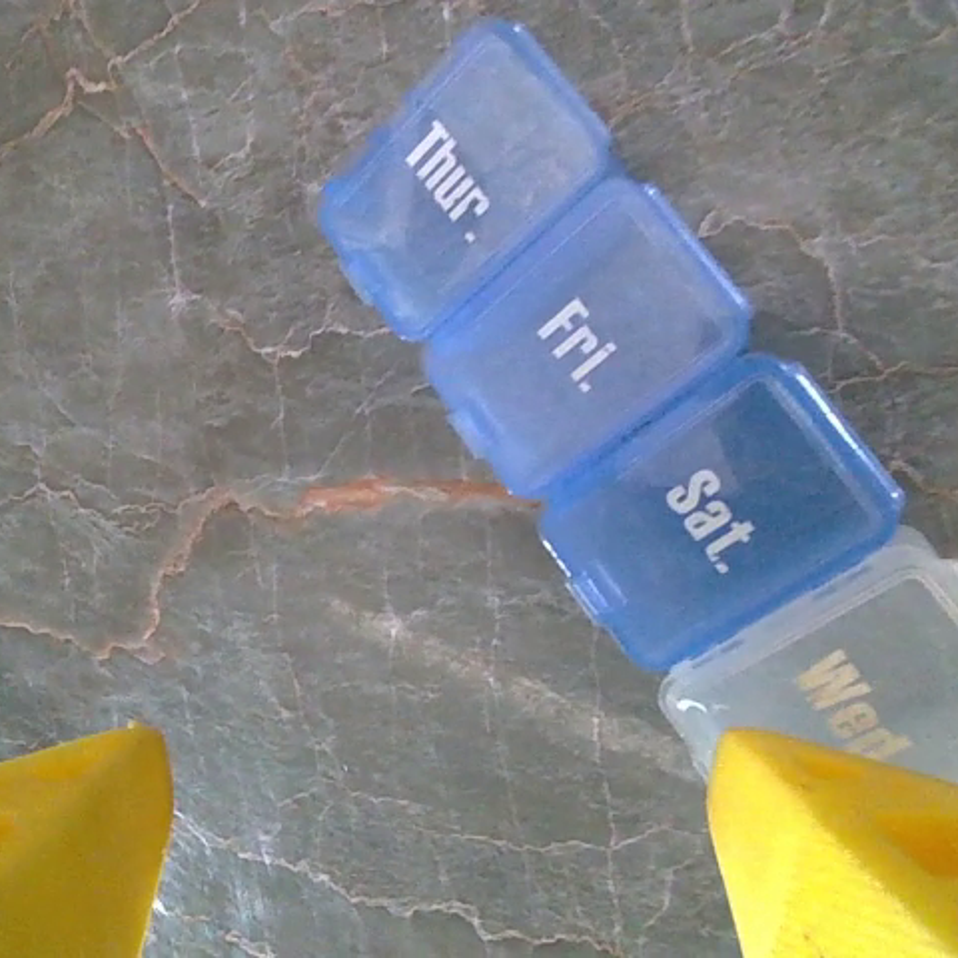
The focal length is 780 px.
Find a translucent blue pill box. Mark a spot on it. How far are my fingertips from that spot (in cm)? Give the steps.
Where the fingertips would meet: pixel (440, 765), depth: about 9.3 cm
Translucent blue pill box: pixel (613, 314), depth: about 10.1 cm
Forward = object depth - fingertip depth = 10.1 - 9.3 = 0.8 cm
Right of the fingertips: about 2.3 cm
Down from the fingertips: about -5.6 cm
Distance = sqrt(forward^2 + right^2 + down^2) = sqrt(0.8^2 + 2.3^2 + (-5.6)^2) = 6.1 cm
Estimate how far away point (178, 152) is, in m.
0.155
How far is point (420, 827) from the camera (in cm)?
15.1
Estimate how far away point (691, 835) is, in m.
0.129
